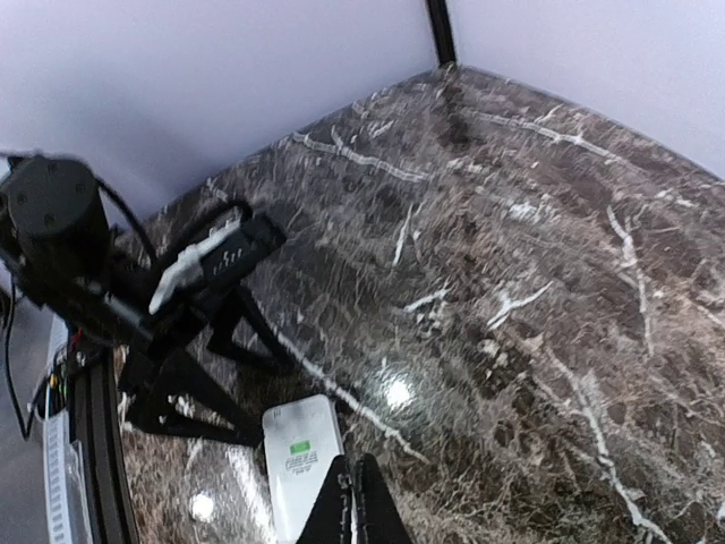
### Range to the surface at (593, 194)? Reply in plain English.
The camera is 13.8 inches from the surface at (593, 194).

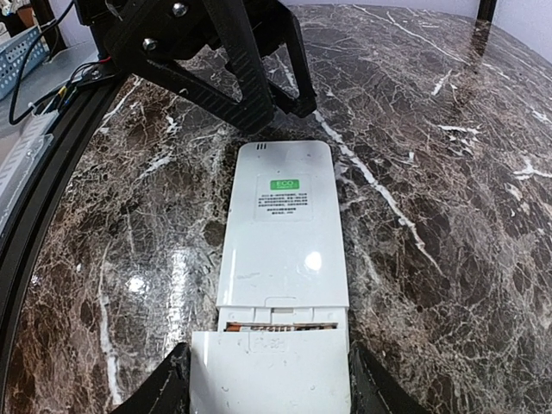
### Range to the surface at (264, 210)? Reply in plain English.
The camera is 5.6 inches from the surface at (264, 210).

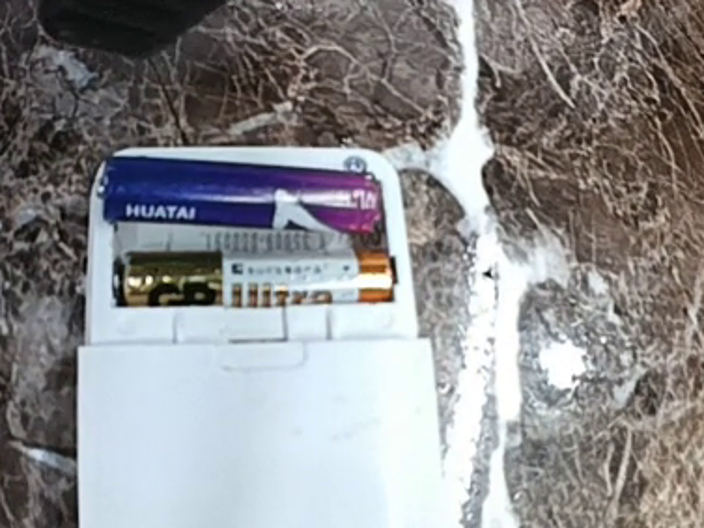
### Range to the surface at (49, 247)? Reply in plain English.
The camera is 4.2 inches from the surface at (49, 247).

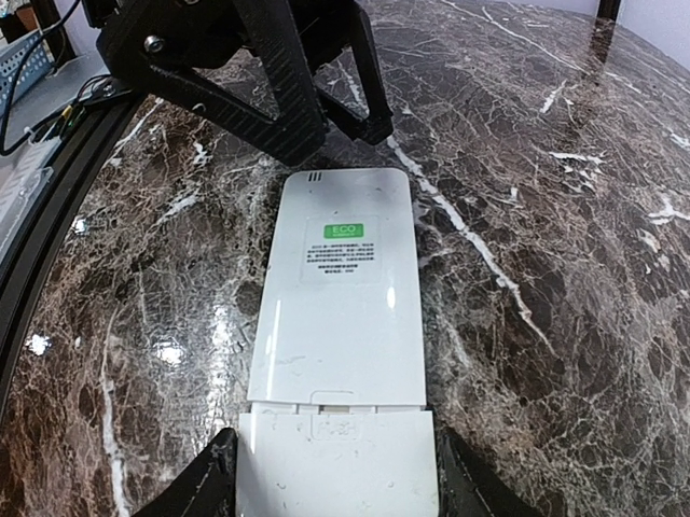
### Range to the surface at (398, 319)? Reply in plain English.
The camera is 4.6 inches from the surface at (398, 319).

